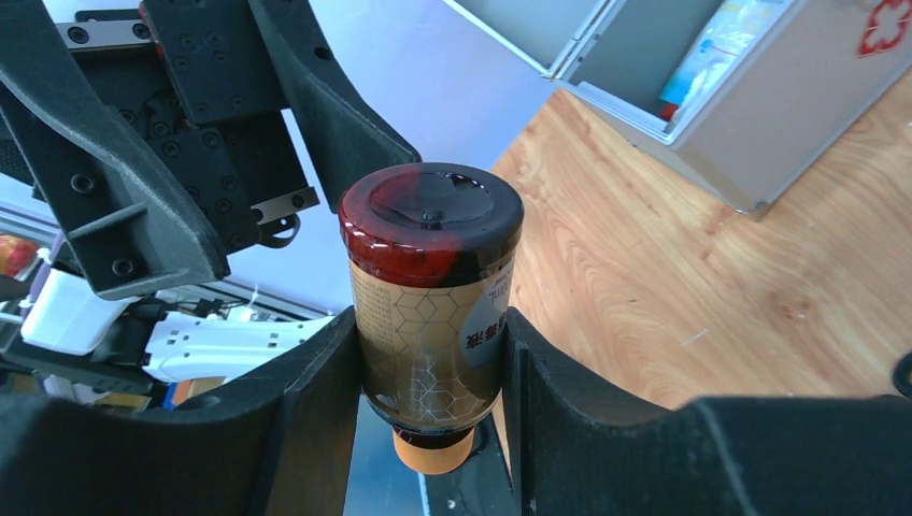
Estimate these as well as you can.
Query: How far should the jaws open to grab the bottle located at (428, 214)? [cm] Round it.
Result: 4 cm.
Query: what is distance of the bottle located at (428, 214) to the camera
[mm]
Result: 106 mm.
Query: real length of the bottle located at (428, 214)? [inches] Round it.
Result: 3 in.
